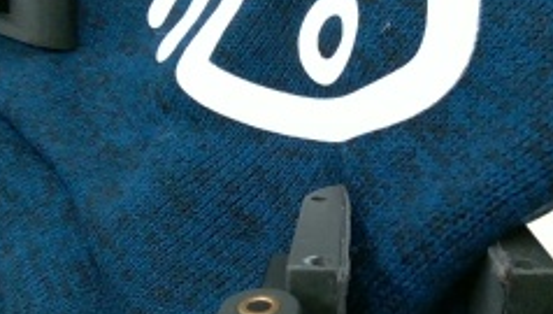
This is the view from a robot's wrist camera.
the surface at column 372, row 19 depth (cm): 10.0
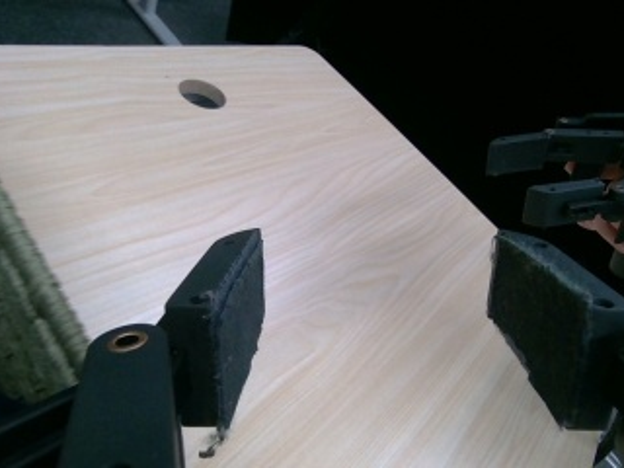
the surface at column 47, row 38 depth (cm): 148.0
